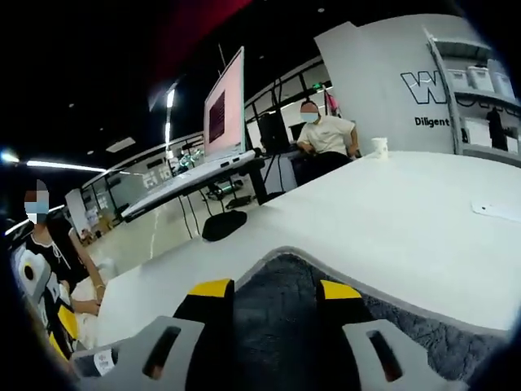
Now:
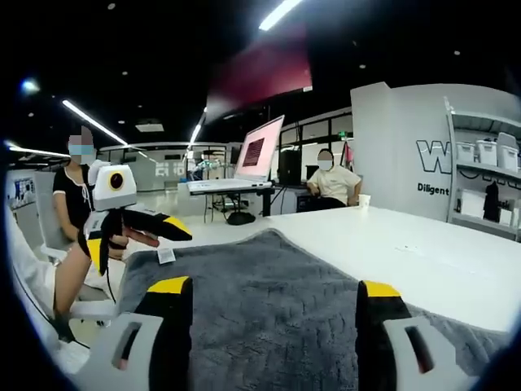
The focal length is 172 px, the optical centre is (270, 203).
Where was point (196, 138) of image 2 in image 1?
[170, 136]
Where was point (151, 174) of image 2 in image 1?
[141, 188]
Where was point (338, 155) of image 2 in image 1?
[321, 108]
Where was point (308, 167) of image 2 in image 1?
[292, 128]
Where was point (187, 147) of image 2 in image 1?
[165, 148]
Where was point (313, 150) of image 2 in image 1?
[293, 108]
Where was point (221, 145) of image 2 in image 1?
[198, 134]
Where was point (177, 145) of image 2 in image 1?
[155, 150]
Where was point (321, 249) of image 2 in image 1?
[391, 262]
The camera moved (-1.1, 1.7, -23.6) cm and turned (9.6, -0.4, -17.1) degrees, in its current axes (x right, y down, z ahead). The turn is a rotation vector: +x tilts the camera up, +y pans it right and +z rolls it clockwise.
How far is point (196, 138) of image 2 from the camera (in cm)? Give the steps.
Same point in image 1: (170, 136)
Lens distortion: too large to triangulate
Depth by eye ≈ 500.9 cm
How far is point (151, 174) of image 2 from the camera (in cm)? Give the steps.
Same point in image 1: (141, 188)
Lens distortion: too large to triangulate
Depth by eye ≈ 464.6 cm
